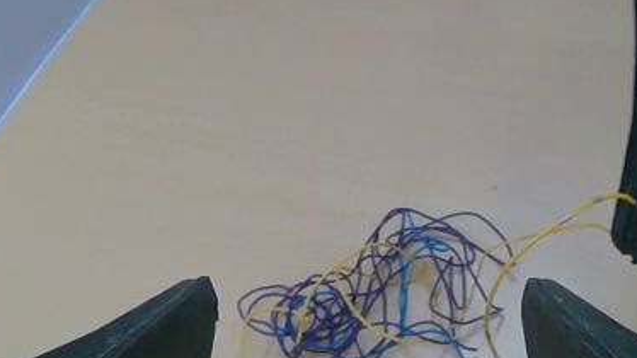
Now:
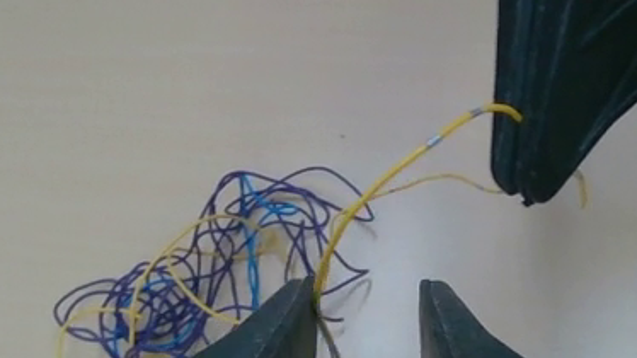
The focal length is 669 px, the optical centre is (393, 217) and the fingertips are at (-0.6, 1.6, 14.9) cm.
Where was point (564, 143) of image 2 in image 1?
out of view
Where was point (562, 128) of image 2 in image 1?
out of view
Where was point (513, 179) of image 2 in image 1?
[624, 244]
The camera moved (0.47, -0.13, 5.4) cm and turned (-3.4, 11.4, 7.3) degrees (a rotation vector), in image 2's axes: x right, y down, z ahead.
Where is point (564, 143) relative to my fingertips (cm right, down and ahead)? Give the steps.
Same point in image 1: out of view, so can't triangulate
Estimated depth ≈ 16.0 cm
Right of the camera = (x − centre x) × depth ÷ focal length = (564 − 393) × 16.0 ÷ 669 = 4.1 cm
Down from the camera = (y − centre y) × depth ÷ focal length = (143 − 217) × 16.0 ÷ 669 = -1.8 cm
Offset = (right, down, depth) − fingertips = (4.1, -1.8, 16.0) − (-0.6, 1.6, 14.9) = (4.7, -3.4, 1.1) cm
Is that point where the fingertips would close? no
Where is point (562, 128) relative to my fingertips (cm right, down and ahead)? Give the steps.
Same point in image 1: out of view, so can't triangulate
Estimated depth ≈ 15.7 cm
Right of the camera = (x − centre x) × depth ÷ focal length = (562 − 393) × 15.7 ÷ 669 = 4.0 cm
Down from the camera = (y − centre y) × depth ÷ focal length = (128 − 217) × 15.7 ÷ 669 = -2.1 cm
Offset = (right, down, depth) − fingertips = (4.0, -2.1, 15.7) − (-0.6, 1.6, 14.9) = (4.6, -3.7, 0.8) cm
Is that point where the fingertips would close? no
